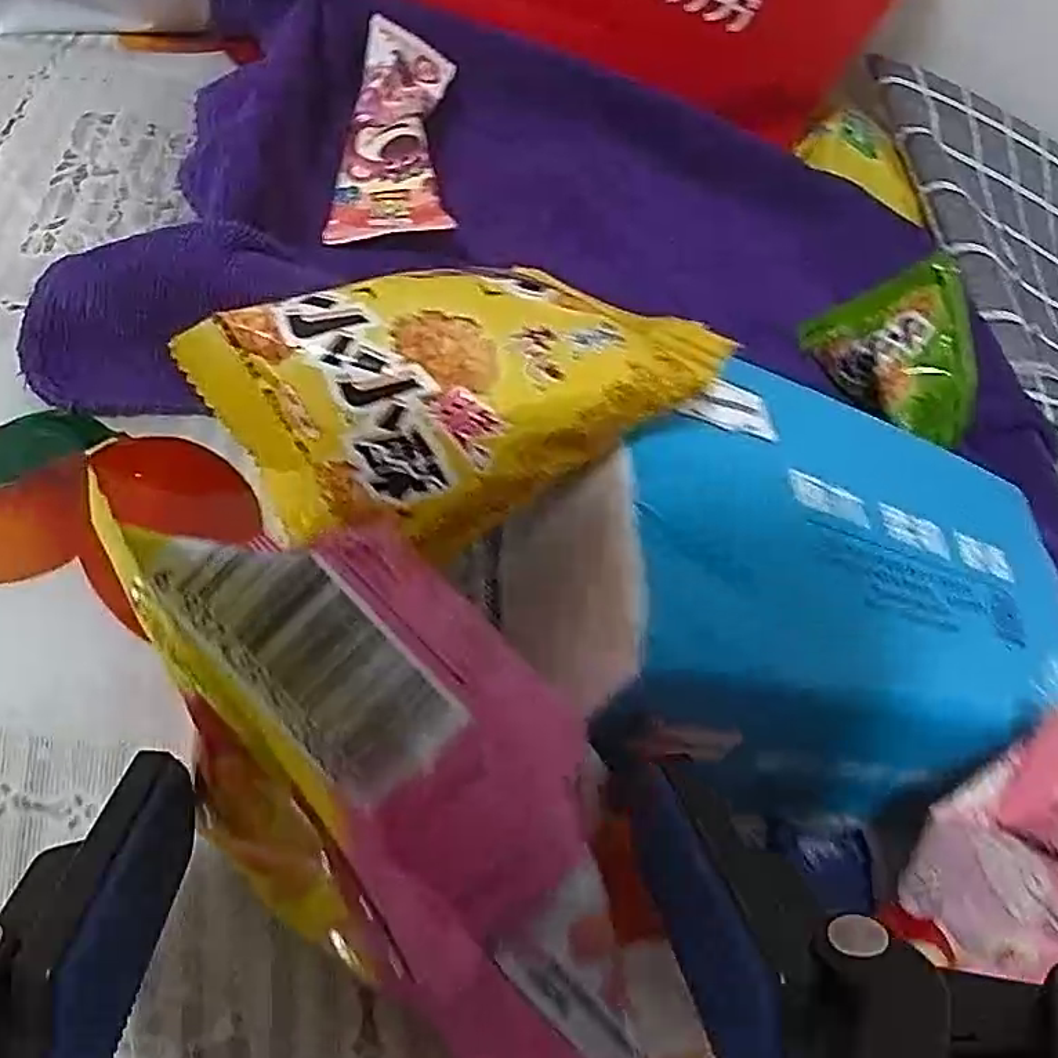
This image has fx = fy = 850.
Prompt: To get the yellow packet at 431,405 sharp after focusing on the barcode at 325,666, would the focus have to move closer in? Return JSON.
Response: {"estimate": "no"}

Prompt: Which direction should the barcode be nudged, right or left, to bring it sideways toward the blue tissue pack in the picture? Return JSON.
Response: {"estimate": "right"}

Prompt: If the yellow packet at 431,405 were packed so it is in the same image column as the blue tissue pack, would that mean pushing it right? Return JSON.
Response: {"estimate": "yes"}

Prompt: First claim: the barcode is not nearer the camera than the yellow packet at 431,405. Second claim: the yellow packet at 431,405 is not nearer the camera than the barcode. Which is mistaken, the second claim or the first claim? Return JSON.
Response: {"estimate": "the first claim"}

